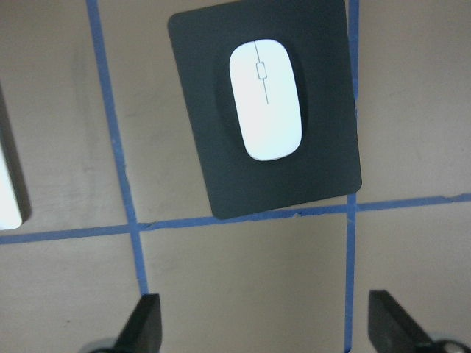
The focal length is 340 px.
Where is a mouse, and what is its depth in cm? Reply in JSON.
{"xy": [260, 68], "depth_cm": 34.2}
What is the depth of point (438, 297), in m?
0.45
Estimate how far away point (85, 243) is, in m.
0.40
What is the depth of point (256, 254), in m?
0.42
